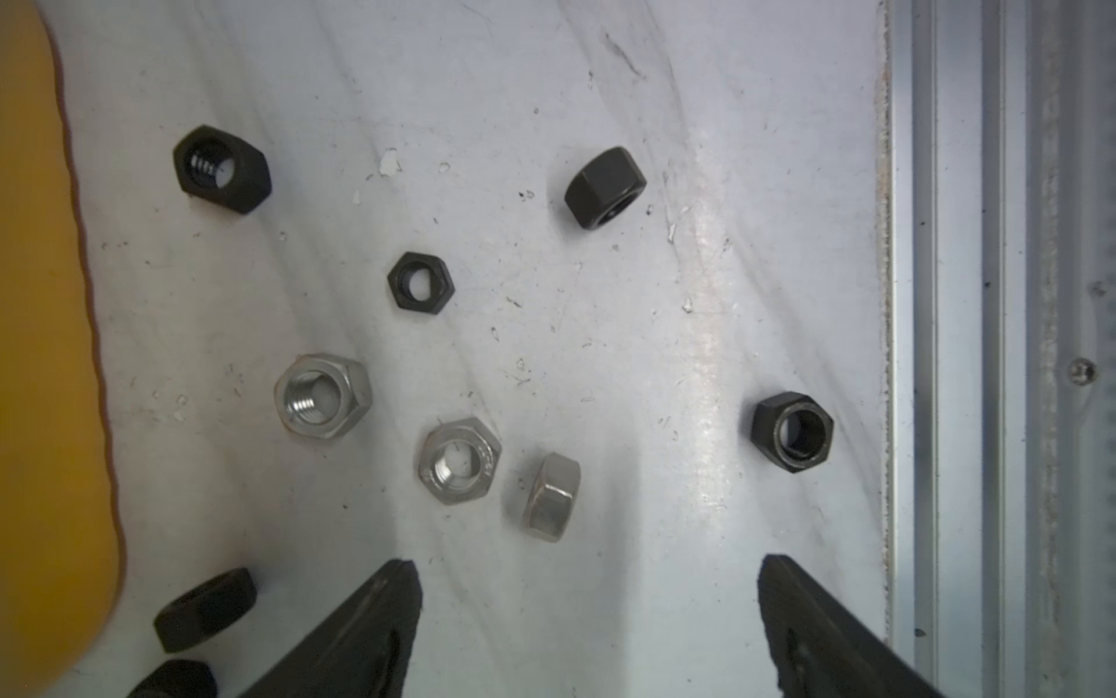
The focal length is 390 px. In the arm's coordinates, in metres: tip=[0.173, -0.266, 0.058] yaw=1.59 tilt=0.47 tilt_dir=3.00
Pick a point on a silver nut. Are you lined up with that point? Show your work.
Silver nut: at (323, 391)
Spot straight below the gripper: (564, 514)
Gap right in the picture ≈ -0.079 m
Gap up in the picture ≈ 0.038 m
Picture right, in the arm's axes = (cos(yaw), sin(yaw)) = (cos(1.59), sin(1.59)) = (-0.019, 1.000)
Picture up, in the arm's axes = (-sin(yaw), cos(yaw)) = (-1.000, -0.019)
Move = gap right · picture right + gap up · picture up = -0.079 · (-0.019, 1.000) + 0.038 · (-1.000, -0.019) = (-0.036, -0.080) m
Goal = tip + move = (0.173, -0.266) + (-0.036, -0.080) = (0.137, -0.346) m
Length of the move = √((-0.036)² + (-0.080)²) = 0.088 m
Lined up (within 0.02 m)? 0.088 ≥ 0.02, so no
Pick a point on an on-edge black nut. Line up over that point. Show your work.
On-edge black nut: at (211, 151)
Spot straight below the gripper: (564, 514)
Gap right in the picture ≈ -0.107 m
Gap up in the picture ≈ 0.106 m
Picture right, in the arm's axes = (cos(yaw), sin(yaw)) = (cos(1.59), sin(1.59)) = (-0.019, 1.000)
Picture up, in the arm's axes = (-sin(yaw), cos(yaw)) = (-1.000, -0.019)
Move = gap right · picture right + gap up · picture up = -0.107 · (-0.019, 1.000) + 0.106 · (-1.000, -0.019) = (-0.104, -0.109) m
Goal = tip + move = (0.173, -0.266) + (-0.104, -0.109) = (0.069, -0.375) m
Length of the move = √((-0.104)² + (-0.109)²) = 0.151 m
Already lined up (within 0.02 m)? 0.151 ≥ 0.02, so no
